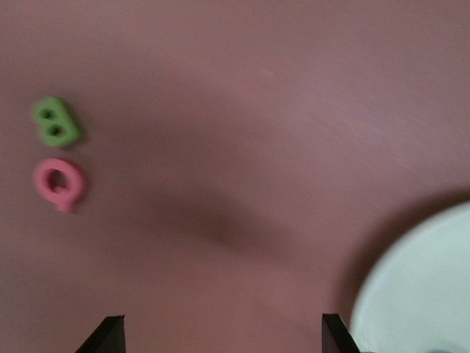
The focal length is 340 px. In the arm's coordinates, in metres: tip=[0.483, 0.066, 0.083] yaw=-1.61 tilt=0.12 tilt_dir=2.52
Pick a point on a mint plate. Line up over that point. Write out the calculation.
Mint plate: pixel (451, 284)
Where the gripper would land: (237, 252)
Error right in the image ≈ 0.158 m
Error up in the image ≈ -0.023 m
Image right, in the arm's axes = (cos(yaw), sin(yaw)) = (cos(-1.61), sin(-1.61)) = (-0.039, -0.999)
Image up, in the arm's axes = (-sin(yaw), cos(yaw)) = (0.999, -0.039)
Move = error right × image right + error up × image up = 0.158 × (-0.039, -0.999) + (-0.023) × (0.999, -0.039) = (-0.029, -0.157) m
Goal = tip + move = (0.483, 0.066) + (-0.029, -0.157) = (0.454, -0.091) m
Distance to move = √((-0.029)² + (-0.157)²) = 0.160 m
Lined up already (within 0.02 m)? 0.160 ≥ 0.02, so no
